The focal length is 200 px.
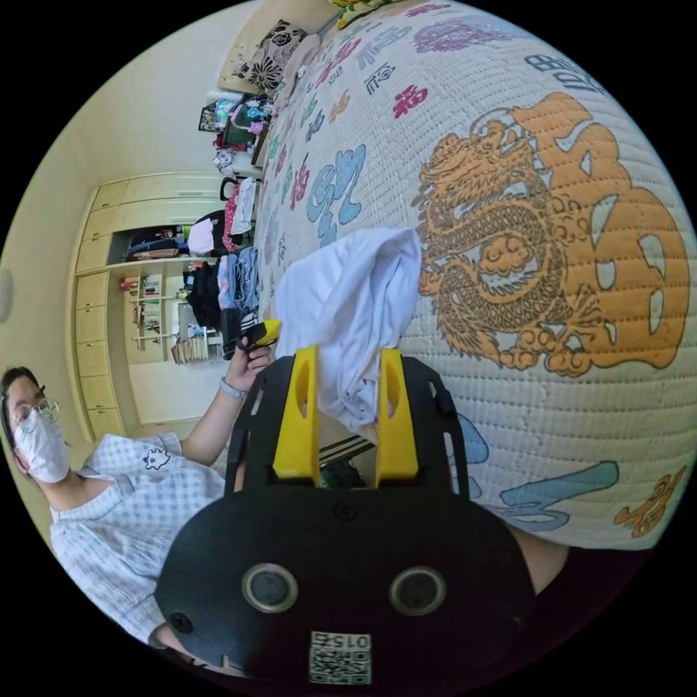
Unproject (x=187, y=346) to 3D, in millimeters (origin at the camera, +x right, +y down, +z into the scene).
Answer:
(-1597, -61, 1637)

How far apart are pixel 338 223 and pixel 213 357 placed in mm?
2277

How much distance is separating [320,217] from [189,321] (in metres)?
2.39

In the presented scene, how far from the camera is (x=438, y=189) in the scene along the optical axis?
87 mm

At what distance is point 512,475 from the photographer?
0.07m

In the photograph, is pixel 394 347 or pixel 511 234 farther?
pixel 394 347

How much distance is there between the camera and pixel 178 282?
1.76 m

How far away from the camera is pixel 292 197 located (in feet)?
0.95

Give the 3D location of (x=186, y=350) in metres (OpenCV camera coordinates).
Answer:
(-1.611, -0.026, 1.640)

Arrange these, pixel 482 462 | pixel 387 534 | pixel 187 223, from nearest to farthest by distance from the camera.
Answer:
pixel 387 534
pixel 482 462
pixel 187 223

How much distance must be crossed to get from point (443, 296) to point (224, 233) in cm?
171.5

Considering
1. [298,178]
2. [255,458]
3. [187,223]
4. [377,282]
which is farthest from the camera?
[187,223]

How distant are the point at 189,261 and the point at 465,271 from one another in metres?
2.35

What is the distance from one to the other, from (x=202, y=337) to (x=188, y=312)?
1.459ft

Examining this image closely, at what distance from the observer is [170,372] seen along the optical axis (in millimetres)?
1798

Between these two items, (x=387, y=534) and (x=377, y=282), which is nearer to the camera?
(x=387, y=534)

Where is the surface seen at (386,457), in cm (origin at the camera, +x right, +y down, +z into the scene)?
(1.3, 3.5, 6.3)

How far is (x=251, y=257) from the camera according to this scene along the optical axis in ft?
2.02

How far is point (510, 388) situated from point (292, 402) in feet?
0.31

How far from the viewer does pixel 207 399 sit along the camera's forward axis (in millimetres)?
2074

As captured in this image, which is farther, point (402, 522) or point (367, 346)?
point (367, 346)

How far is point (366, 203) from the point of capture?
0.14m

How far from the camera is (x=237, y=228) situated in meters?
1.01
